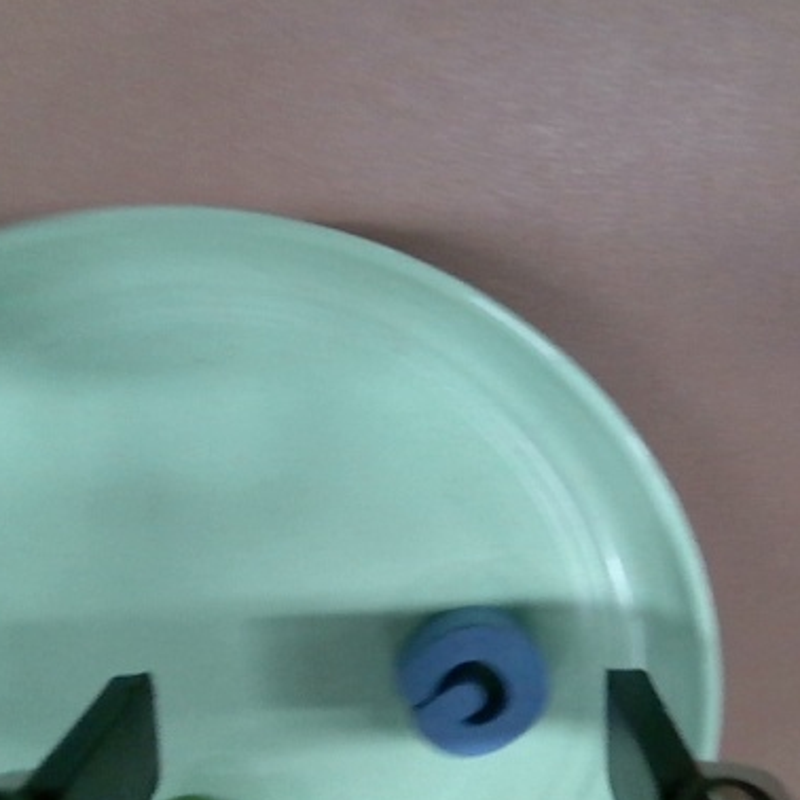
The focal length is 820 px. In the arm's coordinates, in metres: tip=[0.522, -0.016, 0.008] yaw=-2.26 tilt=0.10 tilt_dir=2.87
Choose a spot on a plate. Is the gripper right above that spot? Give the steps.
Plate: pixel (70, 432)
Going straight down, the gripper lands at: (381, 665)
Gap right in the image ≈ -0.059 m
Gap up in the image ≈ 0.053 m
Image right, in the arm's axes = (cos(yaw), sin(yaw)) = (cos(-2.26), sin(-2.26)) = (-0.636, -0.772)
Image up, in the arm's axes = (-sin(yaw), cos(yaw)) = (0.772, -0.636)
Move = gap right × image right + gap up × image up = -0.059 × (-0.636, -0.772) + 0.053 × (0.772, -0.636) = (0.078, 0.012) m
Target = tip + move = (0.522, -0.016) + (0.078, 0.012) = (0.600, -0.004) m
Length of the move = √(0.078² + 0.012²) = 0.079 m
Lined up (within 0.02 m)? 0.079 ≥ 0.02, so no
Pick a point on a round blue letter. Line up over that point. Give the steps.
Round blue letter: pixel (470, 680)
Going straight down, the gripper lands at: (381, 665)
Gap right in the image ≈ 0.018 m
Gap up in the image ≈ -0.002 m
Image right, in the arm's axes = (cos(yaw), sin(yaw)) = (cos(-2.26), sin(-2.26)) = (-0.636, -0.772)
Image up, in the arm's axes = (-sin(yaw), cos(yaw)) = (0.772, -0.636)
Move = gap right × image right + gap up × image up = 0.018 × (-0.636, -0.772) + (-0.002) × (0.772, -0.636) = (-0.013, -0.013) m
Target = tip + move = (0.522, -0.016) + (-0.013, -0.013) = (0.509, -0.029) m
Length of the move = √((-0.013)² + (-0.013)²) = 0.018 m
Lined up already (within 0.02 m)? 0.018 < 0.02, so yes
